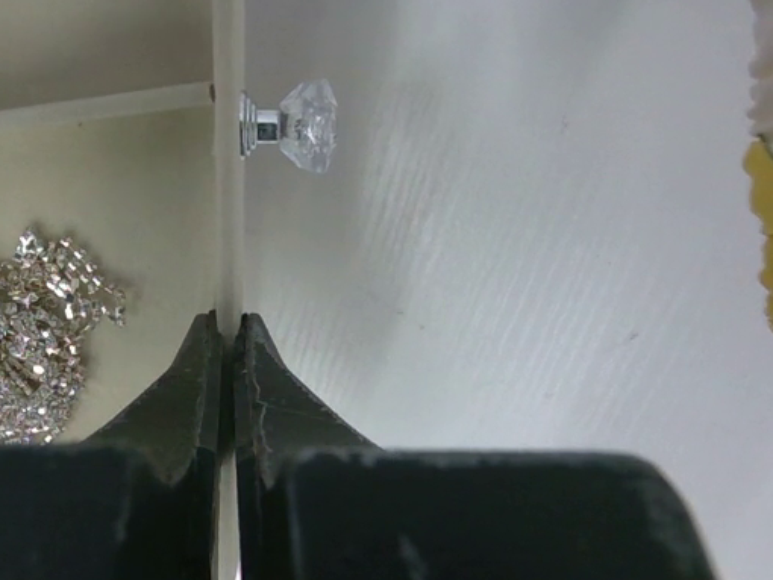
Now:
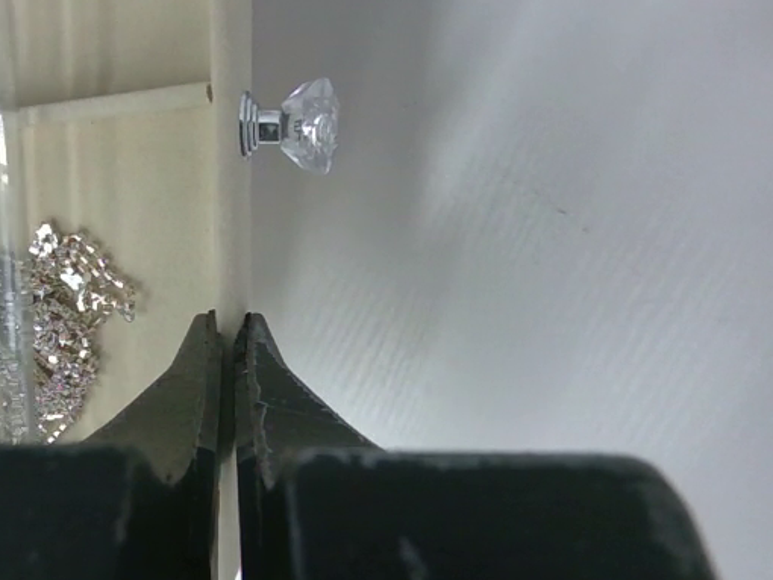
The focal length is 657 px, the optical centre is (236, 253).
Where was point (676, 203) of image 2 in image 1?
[493, 301]
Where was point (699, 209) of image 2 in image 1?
[513, 305]
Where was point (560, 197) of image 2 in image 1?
[393, 303]
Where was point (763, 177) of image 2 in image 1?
[561, 274]
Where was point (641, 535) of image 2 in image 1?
on the gripper
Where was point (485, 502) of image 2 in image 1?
on the gripper
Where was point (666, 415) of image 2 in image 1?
hidden
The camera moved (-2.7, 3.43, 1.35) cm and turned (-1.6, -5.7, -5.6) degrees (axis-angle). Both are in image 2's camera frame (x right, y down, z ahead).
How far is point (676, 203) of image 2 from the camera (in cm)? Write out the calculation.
Match in image 1: (493, 301)
Lens distortion: small
Without the rotation = (493, 301) rotated by (1.6, 5.7, 5.6) degrees = (566, 314)
Disparity in y = 314 − 203 = 111 px
Pixels from centre = 314 − 253 = 61 px
Depth = (focal length × move down − pixels from centre × move ahead) / disparity = (657 × 3.43 − 61 × 1.35) / 111 = (2253.51 − 82.35) / 111 = 2171.16 / 111 = 19.6 cm
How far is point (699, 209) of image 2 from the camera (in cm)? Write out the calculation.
Match in image 1: (513, 305)
Lens distortion: small
Without the rotation = (513, 305) rotated by (1.6, 5.7, 5.6) degrees = (587, 320)
Disparity in x = 587 − 699 = -112 px
Pixels from centre = 587 − 236 = 351 px
Depth = (focal length × move right − pixels from centre × move ahead) / disparity = (657 × (-2.7) − 351 × 1.35) / (-112) = (-1773.9 − 473.85) / (-112) = -2247.75 / (-112) = 20.1 cm
